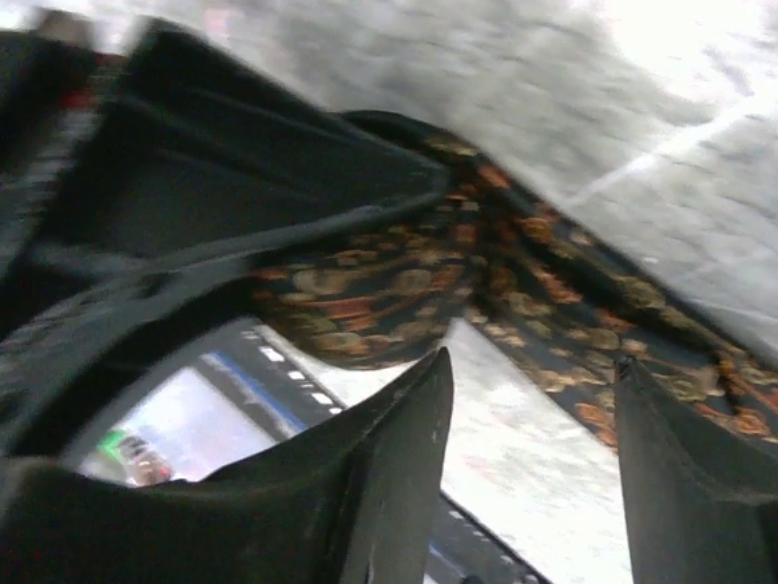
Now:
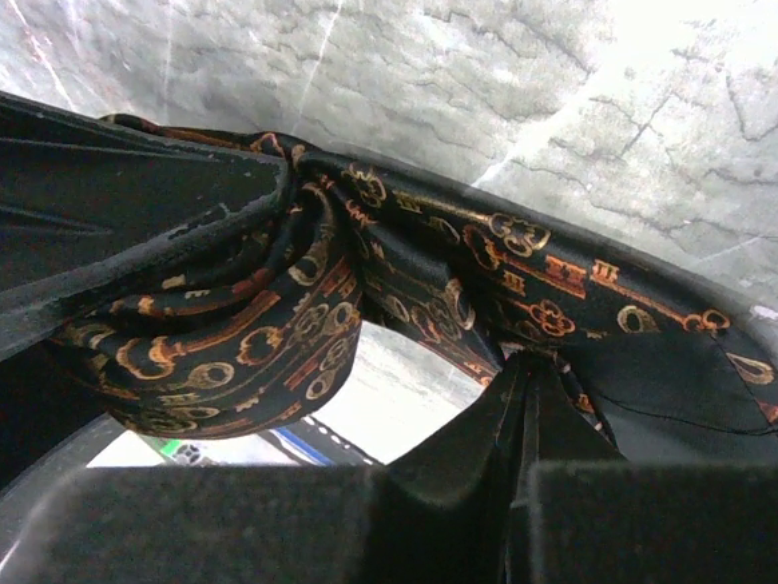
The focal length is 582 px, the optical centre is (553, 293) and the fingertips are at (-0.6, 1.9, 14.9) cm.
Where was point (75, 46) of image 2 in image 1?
[265, 22]
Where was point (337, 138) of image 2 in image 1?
[504, 125]
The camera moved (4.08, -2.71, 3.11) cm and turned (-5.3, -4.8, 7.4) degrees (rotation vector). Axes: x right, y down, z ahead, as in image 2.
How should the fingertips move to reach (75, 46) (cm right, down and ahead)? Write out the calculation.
Same point in image 1: (265, 22)
Lens distortion: small
Without the rotation = (265, 22) rotated by (5.3, 4.8, -7.4) degrees = (276, 3)
Parallax in x = 276 - 75 = 201 px
Pixels from centre = 276 - 553 = -277 px
Depth = (focal length × move right - pixels from centre × move ahead) / parallax = (582 × 4.08 - (-277) × 3.11) / 201 = (2374.56 - (-861.47)) / 201 = 3236.03 / 201 = 16.1 cm
Right of the camera ≈ -13.4 cm
Down from the camera ≈ -7.0 cm
From the fingertips = (right, down, depth) - fingertips = (-13.4, -7.0, 16.1) - (-0.6, 1.9, 14.9) = (-12.8, -8.9, 1.2) cm
Is that point where the fingertips would close? no
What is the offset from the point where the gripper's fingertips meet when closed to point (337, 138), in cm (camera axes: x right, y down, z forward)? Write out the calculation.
Same point in image 1: (504, 125)
Lens distortion: small
Without the rotation = (504, 125) rotated by (5.3, 4.8, -7.4) degrees = (527, 71)
Parallax in x = 527 - 337 = 190 px
Pixels from centre = 527 - 553 = -26 px
Depth = (focal length × move right - pixels from centre × move ahead) / parallax = (582 × 4.08 - (-26) × 3.11) / 190 = (2374.56 - (-80.86)) / 190 = 2455.42 / 190 = 12.9 cm
Right of the camera = (x - centre x) × depth / focal length = (337 - 553) × 12.9 / 582 = -4.8 cm
Down from the camera = (y - centre y) × depth / focal length = (138 - 293) × 12.9 / 582 = -3.4 cm
From the fingertips = (right, down, depth) - fingertips = (-4.8, -3.4, 12.9) - (-0.6, 1.9, 14.9) = (-4.2, -5.3, -2.0) cm
Is that point where the fingertips would close? no
